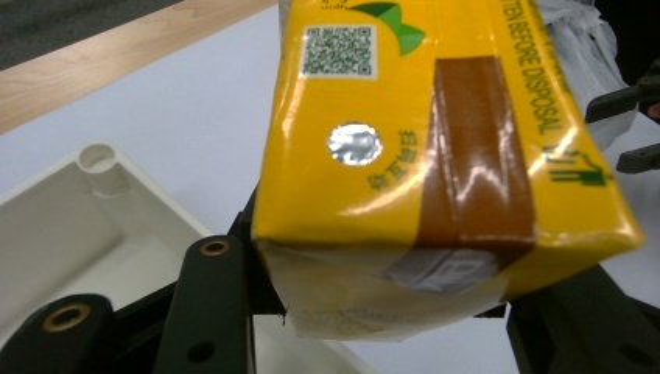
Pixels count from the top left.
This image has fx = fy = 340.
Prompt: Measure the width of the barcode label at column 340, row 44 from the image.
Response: roughly 12 millimetres

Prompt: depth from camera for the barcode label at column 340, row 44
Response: The depth is 58 millimetres.

